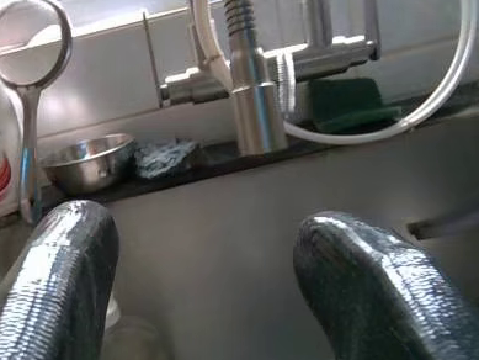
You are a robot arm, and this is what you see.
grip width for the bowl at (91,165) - 7.6 cm
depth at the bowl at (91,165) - 41.0 cm
